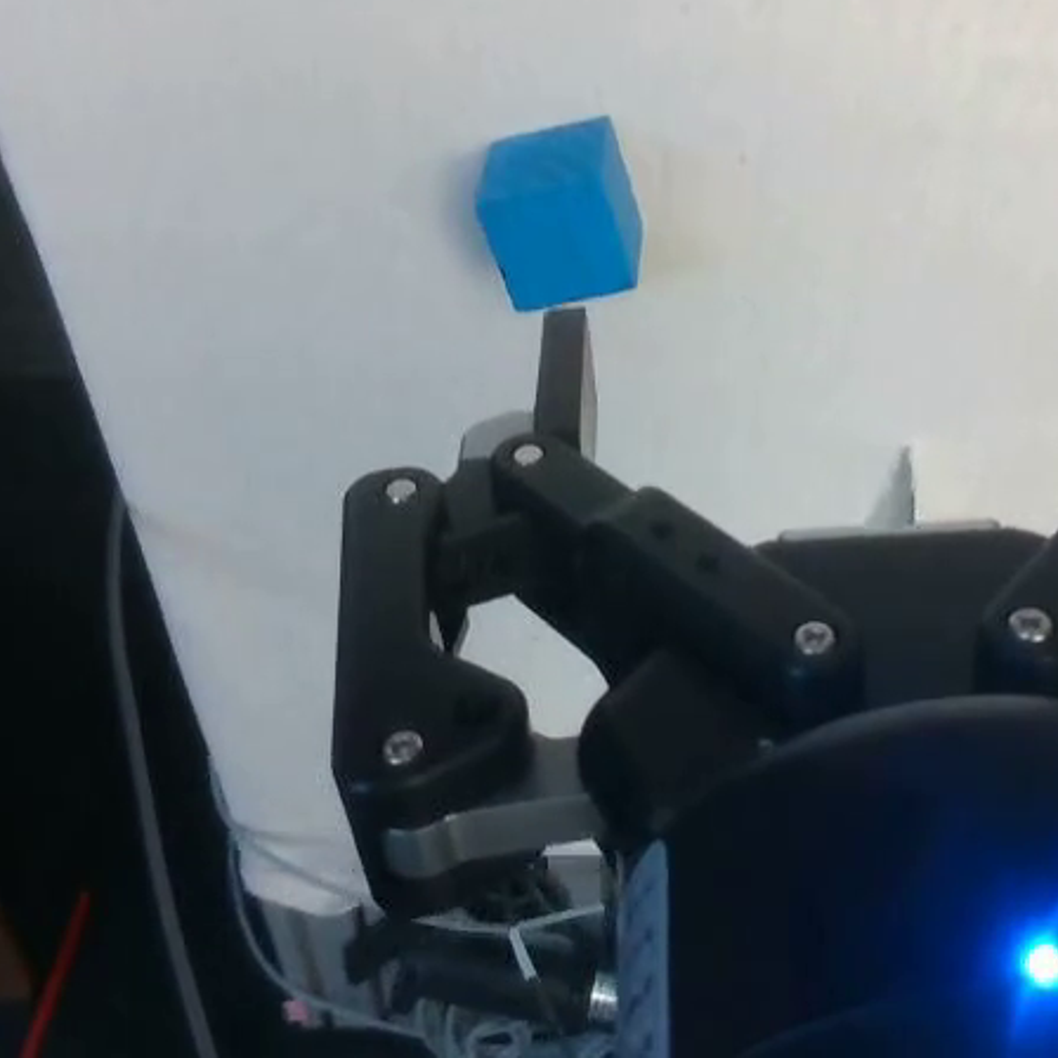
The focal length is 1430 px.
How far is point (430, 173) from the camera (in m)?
0.573
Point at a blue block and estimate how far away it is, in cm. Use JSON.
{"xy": [556, 206], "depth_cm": 52.4}
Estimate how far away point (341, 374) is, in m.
0.639
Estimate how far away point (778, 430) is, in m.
0.647
